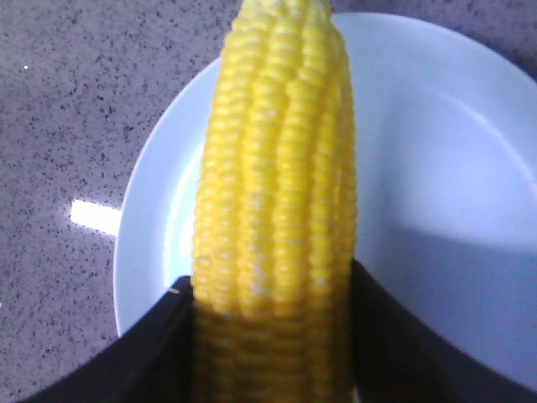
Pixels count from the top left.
Prompt: Along the approach direction, how far must the gripper still advance to reach the plate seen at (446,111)?
Response: Approx. 34 millimeters

Prompt: What lateral and vertical jog brings the TCP onto the line toward the plate?
Response: Right: 54 millimeters and up: 49 millimeters

Prompt: Looking at the wrist camera feed, what's the up/down separation between the corn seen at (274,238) and the gripper's pointing line?
Response: Up: 30 millimeters

Prompt: Distance of the corn from the lens?
Response: Approx. 89 millimeters

